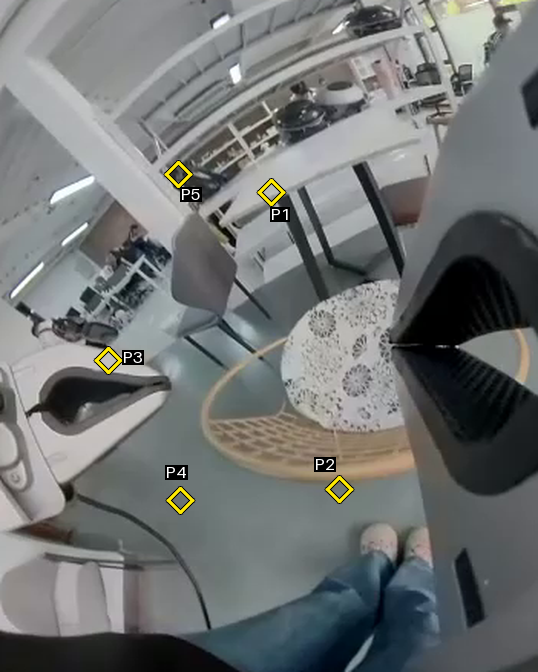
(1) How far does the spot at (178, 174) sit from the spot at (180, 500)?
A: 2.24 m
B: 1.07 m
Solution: A
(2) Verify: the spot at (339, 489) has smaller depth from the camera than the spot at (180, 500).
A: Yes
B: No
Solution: A
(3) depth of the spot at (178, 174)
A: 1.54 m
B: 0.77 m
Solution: A
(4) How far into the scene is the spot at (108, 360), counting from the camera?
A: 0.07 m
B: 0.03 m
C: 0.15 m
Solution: C
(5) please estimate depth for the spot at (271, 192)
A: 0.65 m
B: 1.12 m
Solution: A
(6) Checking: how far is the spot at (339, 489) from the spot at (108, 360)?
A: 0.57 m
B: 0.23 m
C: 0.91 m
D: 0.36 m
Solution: C
